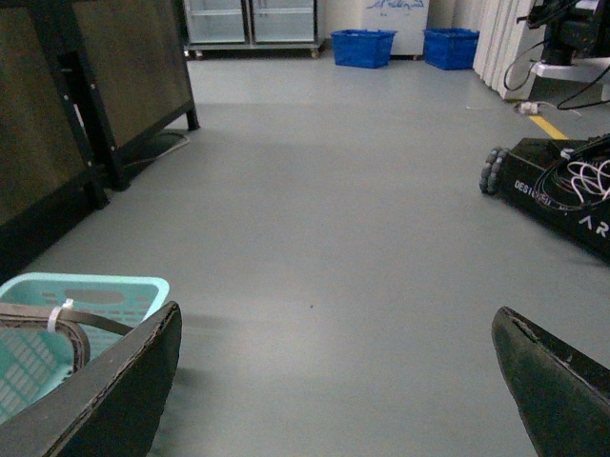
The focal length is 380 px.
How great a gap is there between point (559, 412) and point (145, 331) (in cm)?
8.8

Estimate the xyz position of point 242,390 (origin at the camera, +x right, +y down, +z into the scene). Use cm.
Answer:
(-11.3, 28.4, 67.9)

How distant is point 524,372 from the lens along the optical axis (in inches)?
3.37

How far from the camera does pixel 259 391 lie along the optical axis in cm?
67.6

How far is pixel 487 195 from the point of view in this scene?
1280 millimetres

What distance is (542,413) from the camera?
8.1cm

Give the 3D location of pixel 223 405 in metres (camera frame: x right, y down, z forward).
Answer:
(-0.142, 0.300, 0.657)

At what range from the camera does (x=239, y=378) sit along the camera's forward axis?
701 mm

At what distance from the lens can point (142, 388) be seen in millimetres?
78

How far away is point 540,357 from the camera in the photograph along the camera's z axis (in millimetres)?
81

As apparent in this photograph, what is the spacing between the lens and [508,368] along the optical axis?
9.1cm

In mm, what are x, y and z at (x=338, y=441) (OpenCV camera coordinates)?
(53, 331, 599)

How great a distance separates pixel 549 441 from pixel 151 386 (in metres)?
0.086

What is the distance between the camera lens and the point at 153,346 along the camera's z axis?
0.082 m
